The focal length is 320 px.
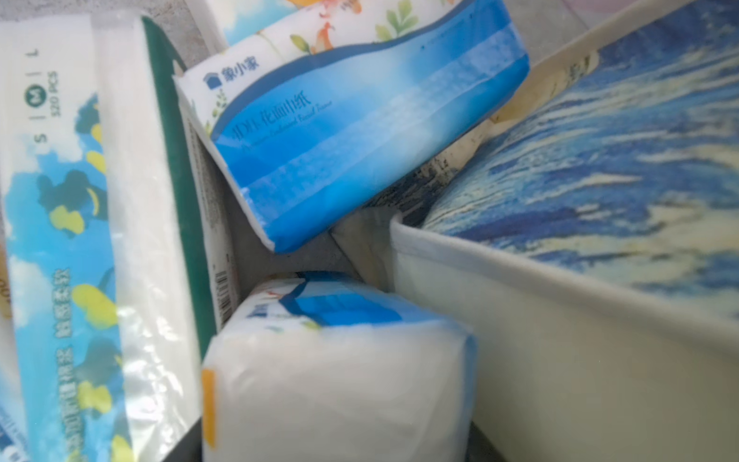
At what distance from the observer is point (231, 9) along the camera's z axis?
0.468 feet

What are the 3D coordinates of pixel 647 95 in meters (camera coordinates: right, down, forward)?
(0.079, -0.036, 0.100)

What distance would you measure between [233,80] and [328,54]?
0.117 ft

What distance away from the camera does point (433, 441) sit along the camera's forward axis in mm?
65

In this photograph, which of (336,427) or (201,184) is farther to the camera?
(201,184)

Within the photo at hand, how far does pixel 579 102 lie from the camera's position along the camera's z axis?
0.12 meters

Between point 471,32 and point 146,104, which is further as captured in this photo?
point 471,32

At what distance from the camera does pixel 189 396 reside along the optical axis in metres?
0.09

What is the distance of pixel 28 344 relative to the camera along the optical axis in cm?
8.3

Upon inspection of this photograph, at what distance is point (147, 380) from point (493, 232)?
11.6 centimetres

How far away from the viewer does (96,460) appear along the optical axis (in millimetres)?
84

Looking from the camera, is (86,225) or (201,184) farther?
(201,184)

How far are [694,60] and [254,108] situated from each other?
129 mm

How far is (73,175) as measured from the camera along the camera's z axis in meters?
0.09

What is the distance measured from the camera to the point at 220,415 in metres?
0.06

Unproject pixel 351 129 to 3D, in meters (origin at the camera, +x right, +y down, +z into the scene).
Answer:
(-0.008, -0.035, 0.118)

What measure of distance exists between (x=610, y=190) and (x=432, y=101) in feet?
0.23

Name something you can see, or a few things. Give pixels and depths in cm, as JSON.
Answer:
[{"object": "white-ended tissue pack", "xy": [333, 396], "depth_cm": 6.1}]
